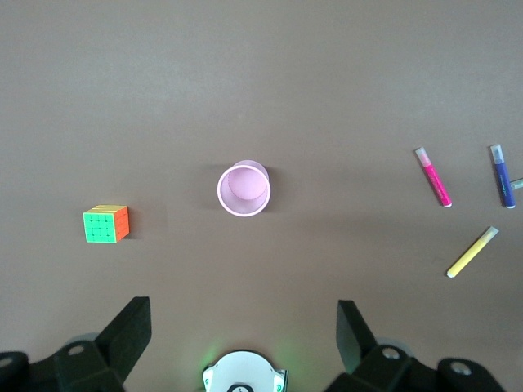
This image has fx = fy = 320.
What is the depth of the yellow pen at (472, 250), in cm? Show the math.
Physical size ≈ 13.4 cm
Edge pixels: (448, 276), (495, 227)
Apparent size = √((495 - 448)² + (276 - 227)²) = 68 px
Depth = focal length · physical size / apparent size = 320 · 13.4 / 68 = 63.1 cm
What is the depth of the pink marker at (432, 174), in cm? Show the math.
Physical size ≈ 13.1 cm
Edge pixels: (419, 148), (448, 206)
Apparent size = √((448 - 419)² + (206 - 148)²) = 65 px
Depth = focal length · physical size / apparent size = 320 · 13.1 / 65 = 64.5 cm
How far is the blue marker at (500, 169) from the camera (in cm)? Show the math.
Physical size ≈ 12.7 cm
Edge pixels: (495, 145), (510, 207)
Apparent size = √((510 - 495)² + (207 - 145)²) = 64 px
Depth = focal length · physical size / apparent size = 320 · 12.7 / 64 = 63.5 cm
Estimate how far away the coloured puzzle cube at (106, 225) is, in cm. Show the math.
Physical size ≈ 7.6 cm
Edge pixels: (106, 205), (106, 242)
Apparent size = 242 - 205 = 37 px
Depth = focal length · physical size / apparent size = 320 · 7.6 / 37 = 65.7 cm
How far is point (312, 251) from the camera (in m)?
0.660
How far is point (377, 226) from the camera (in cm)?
64.3
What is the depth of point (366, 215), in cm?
63.8
